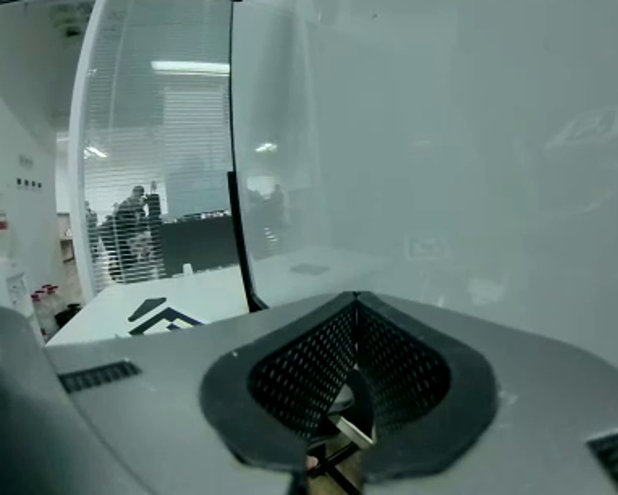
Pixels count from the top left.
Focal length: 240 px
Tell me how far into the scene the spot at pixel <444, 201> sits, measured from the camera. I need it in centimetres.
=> The camera is 11.5 cm from the spot at pixel <444, 201>.
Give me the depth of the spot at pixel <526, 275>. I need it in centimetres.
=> It's about 8.7 cm away.
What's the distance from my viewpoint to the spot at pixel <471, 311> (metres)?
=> 0.124 m from the camera.
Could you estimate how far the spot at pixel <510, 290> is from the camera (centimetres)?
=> It's about 9.6 cm away.
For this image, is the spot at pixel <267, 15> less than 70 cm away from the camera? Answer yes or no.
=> yes
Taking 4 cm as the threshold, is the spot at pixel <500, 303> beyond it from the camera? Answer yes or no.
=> yes
